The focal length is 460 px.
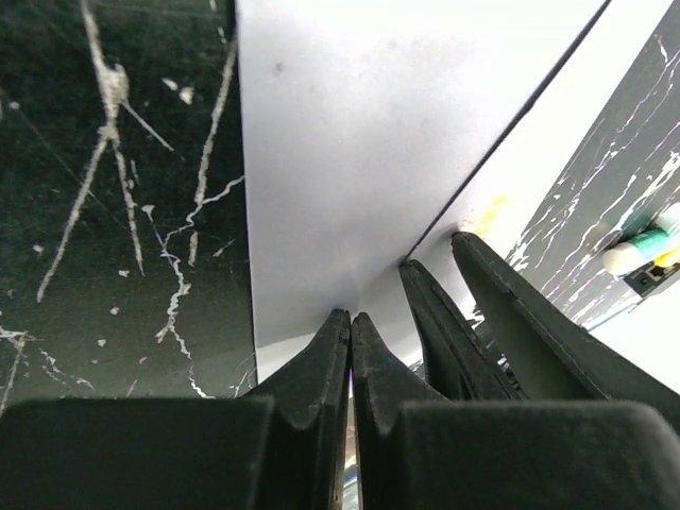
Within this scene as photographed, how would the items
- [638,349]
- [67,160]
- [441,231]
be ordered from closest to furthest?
1. [67,160]
2. [441,231]
3. [638,349]

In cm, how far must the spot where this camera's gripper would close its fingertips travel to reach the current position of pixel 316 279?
3.0

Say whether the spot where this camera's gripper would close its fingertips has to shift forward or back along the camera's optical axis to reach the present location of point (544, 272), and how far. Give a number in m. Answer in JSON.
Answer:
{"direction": "forward", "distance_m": 0.103}

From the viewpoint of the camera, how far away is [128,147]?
6.8 centimetres

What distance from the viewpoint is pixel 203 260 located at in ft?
0.314

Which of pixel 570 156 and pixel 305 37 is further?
pixel 570 156

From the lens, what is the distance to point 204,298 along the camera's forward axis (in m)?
0.106

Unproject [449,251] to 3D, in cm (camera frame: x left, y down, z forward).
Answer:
(-3.8, -0.1, 15.6)

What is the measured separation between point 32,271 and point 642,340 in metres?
0.867

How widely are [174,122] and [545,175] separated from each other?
125mm

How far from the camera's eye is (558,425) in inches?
1.24

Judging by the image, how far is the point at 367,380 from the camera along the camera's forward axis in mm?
85

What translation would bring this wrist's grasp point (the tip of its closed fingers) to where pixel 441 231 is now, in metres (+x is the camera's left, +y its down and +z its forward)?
(-0.029, -0.026, -0.008)

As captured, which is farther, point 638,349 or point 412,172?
point 638,349

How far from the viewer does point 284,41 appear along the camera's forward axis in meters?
0.068

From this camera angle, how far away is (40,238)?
72 millimetres

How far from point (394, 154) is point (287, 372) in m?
0.051

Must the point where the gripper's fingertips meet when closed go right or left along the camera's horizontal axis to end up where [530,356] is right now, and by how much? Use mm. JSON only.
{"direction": "right", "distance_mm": 49}

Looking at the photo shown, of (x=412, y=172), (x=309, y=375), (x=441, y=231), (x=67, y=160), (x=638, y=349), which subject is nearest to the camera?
(x=67, y=160)

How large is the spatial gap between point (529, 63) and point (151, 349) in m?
0.109

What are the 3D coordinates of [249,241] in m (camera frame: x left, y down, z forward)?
(0.019, -0.003, 0.098)

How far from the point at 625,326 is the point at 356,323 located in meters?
0.790

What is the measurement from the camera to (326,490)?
5.9cm

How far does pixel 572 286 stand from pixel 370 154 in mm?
288

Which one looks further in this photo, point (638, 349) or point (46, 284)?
point (638, 349)

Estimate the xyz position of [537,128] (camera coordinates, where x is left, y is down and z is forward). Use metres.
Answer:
(-0.054, -0.035, 0.124)

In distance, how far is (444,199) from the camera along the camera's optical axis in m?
0.126
